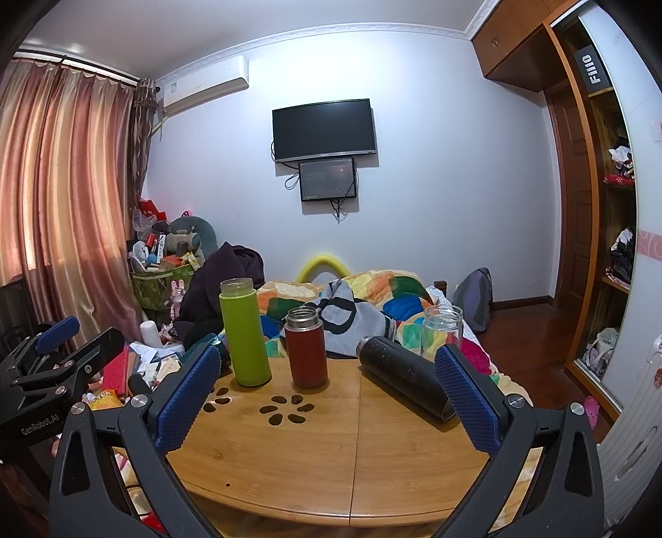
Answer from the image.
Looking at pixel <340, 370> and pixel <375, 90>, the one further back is pixel <375, 90>.
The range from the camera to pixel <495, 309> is 6.2 feet.
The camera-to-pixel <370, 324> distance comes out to 2.2 feet.
